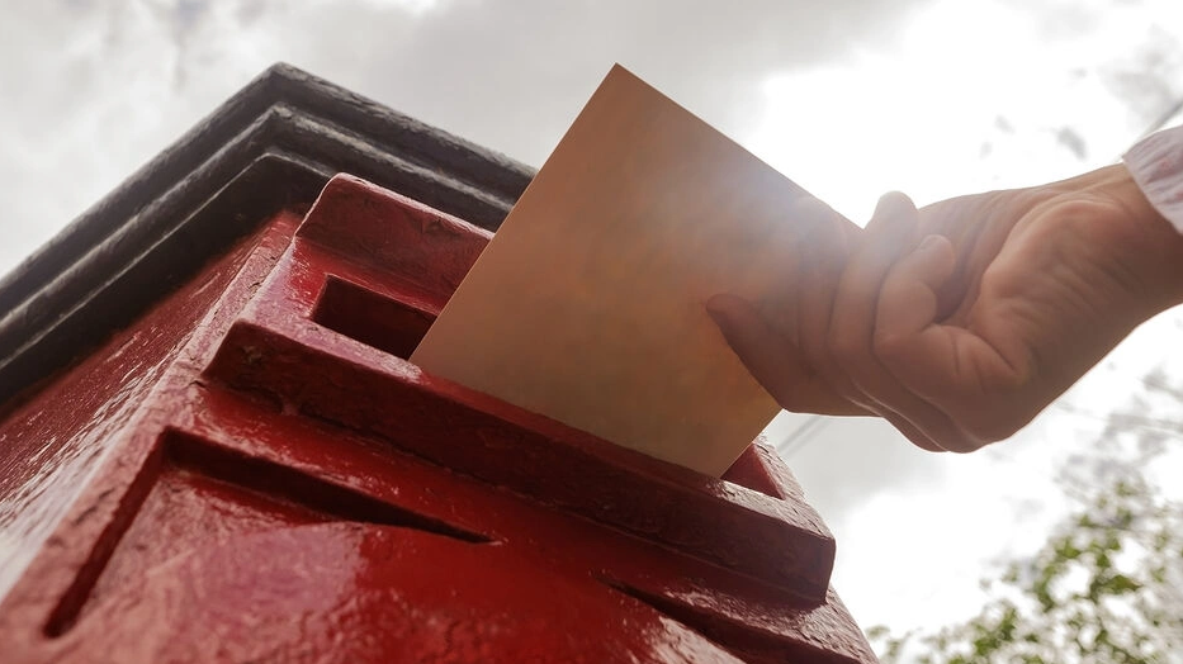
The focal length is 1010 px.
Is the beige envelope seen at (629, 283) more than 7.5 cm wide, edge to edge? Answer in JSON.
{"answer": true}

